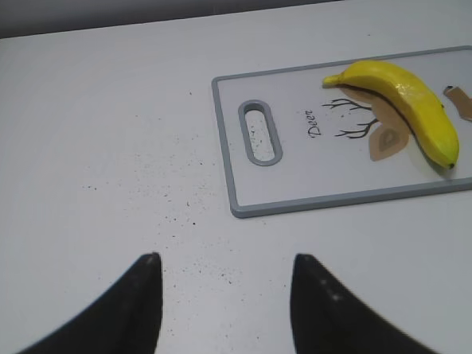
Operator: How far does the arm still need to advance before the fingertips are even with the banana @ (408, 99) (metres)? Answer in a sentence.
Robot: Depth-wise, along the approach, the banana @ (408, 99) lies in front of the fingers by 0.347 metres.
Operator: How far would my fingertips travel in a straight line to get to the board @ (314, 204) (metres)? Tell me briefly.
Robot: The board @ (314, 204) sits 0.284 metres from the gripper's fingertips.
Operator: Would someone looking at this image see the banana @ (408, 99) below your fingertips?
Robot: No.
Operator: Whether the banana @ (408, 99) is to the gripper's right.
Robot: Yes.
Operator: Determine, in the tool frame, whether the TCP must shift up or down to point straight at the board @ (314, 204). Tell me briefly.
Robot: Shift down.
